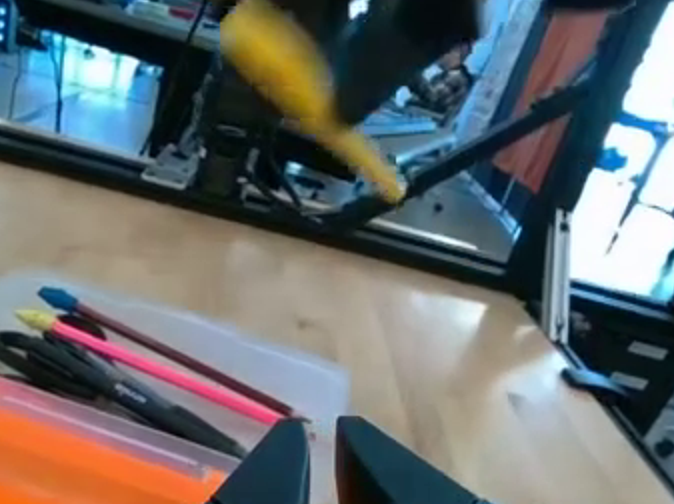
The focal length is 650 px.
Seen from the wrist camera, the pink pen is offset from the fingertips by 13.7 centimeters left.
